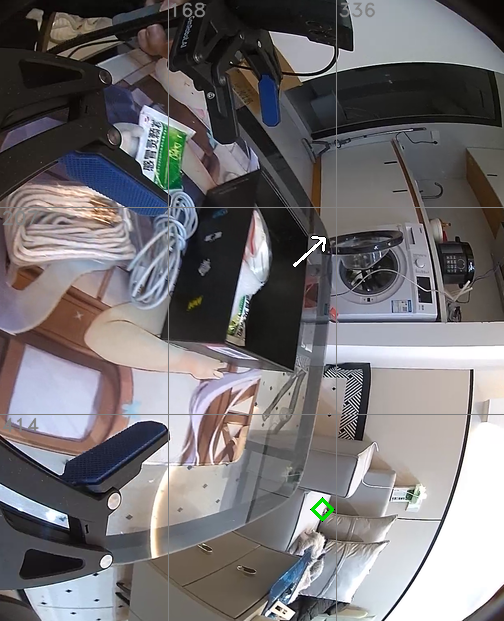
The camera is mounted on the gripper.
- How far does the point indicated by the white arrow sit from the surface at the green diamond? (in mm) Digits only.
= 1324
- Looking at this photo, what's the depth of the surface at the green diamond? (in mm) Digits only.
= 996
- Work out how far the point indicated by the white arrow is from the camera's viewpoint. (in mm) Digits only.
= 647
